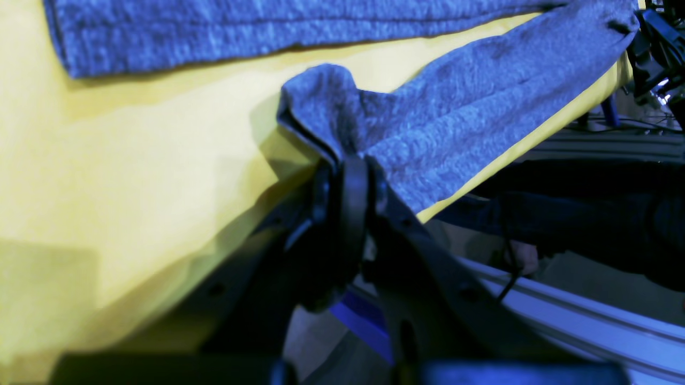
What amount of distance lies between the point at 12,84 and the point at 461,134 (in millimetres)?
170

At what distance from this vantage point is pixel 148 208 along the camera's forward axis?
0.09m

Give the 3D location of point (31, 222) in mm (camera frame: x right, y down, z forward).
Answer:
(-79, 7, 71)

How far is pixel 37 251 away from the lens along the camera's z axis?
72mm

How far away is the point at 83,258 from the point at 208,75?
0.06 meters

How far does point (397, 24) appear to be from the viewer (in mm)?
127

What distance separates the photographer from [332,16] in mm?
107

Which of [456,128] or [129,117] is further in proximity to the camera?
[456,128]

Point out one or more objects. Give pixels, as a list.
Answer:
- sleeve cuff (331, 106)

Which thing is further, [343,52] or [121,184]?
[343,52]

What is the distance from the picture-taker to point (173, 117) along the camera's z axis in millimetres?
86

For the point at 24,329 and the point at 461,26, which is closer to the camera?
the point at 24,329

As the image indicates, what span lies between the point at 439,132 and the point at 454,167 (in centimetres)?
2.9

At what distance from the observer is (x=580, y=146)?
763mm

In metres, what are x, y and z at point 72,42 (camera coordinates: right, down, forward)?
(-0.065, -0.036, 0.067)

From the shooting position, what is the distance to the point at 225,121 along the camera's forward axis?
94 millimetres

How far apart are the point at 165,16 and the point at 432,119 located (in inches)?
4.80

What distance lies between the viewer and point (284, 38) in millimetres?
98
